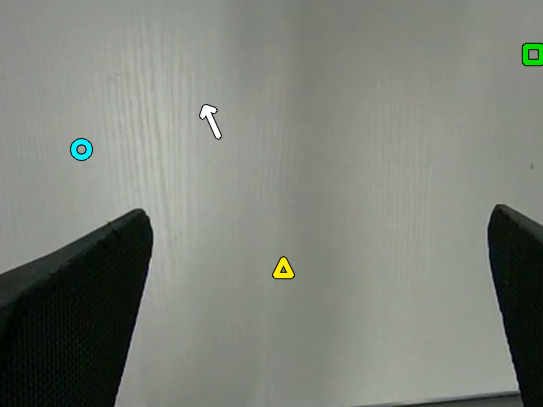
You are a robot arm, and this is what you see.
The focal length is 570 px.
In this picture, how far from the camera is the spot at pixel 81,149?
About 16.0 inches

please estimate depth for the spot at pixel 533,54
About 15.9 inches

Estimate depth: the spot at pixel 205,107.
About 15.9 inches

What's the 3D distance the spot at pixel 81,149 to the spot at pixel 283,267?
About 6.7 inches

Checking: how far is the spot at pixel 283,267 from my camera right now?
About 17.6 inches

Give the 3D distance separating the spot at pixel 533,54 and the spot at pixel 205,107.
About 9.7 inches

